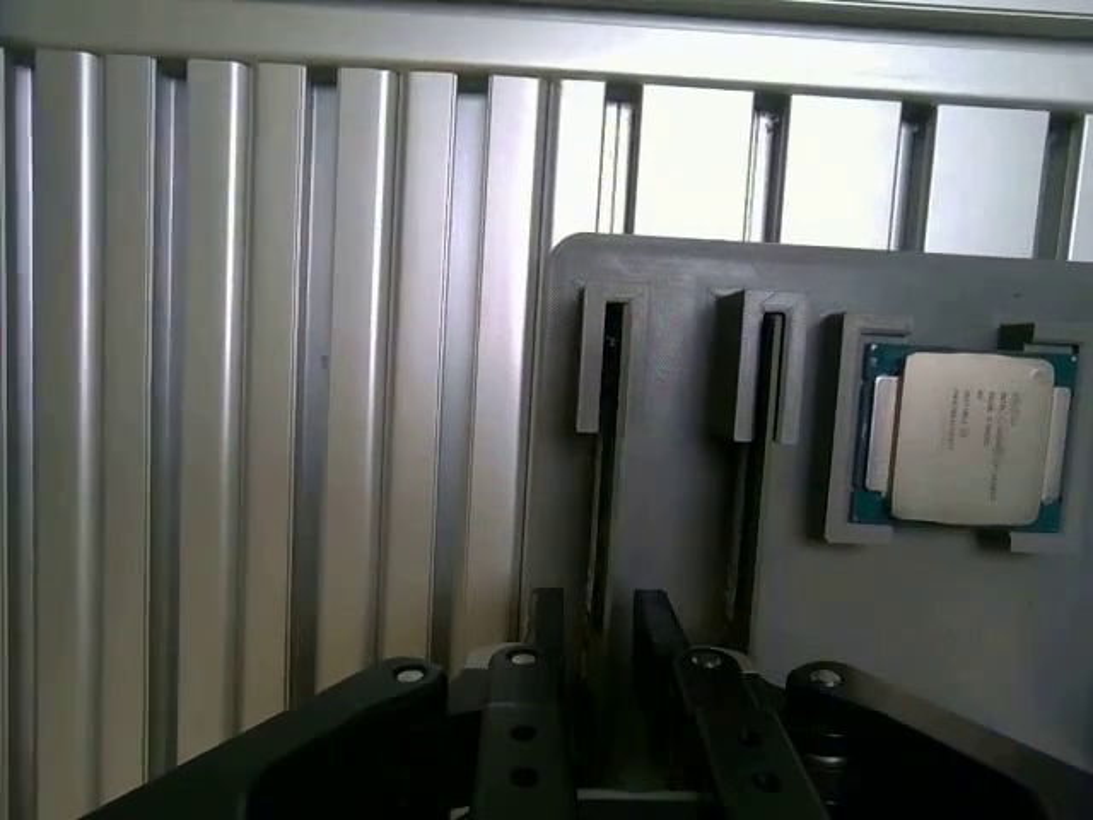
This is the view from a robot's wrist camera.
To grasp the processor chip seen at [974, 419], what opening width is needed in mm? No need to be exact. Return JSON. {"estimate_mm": 38}
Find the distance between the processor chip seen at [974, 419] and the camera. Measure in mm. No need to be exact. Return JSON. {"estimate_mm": 162}
